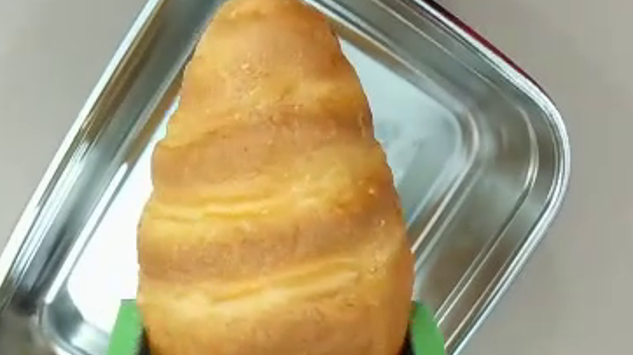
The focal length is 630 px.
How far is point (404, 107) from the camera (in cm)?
21.3
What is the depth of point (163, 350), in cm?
12.2
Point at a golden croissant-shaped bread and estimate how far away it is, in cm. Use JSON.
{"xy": [273, 296], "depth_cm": 11.5}
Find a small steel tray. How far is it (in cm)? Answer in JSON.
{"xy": [473, 137], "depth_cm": 21.5}
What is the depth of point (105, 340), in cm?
22.6
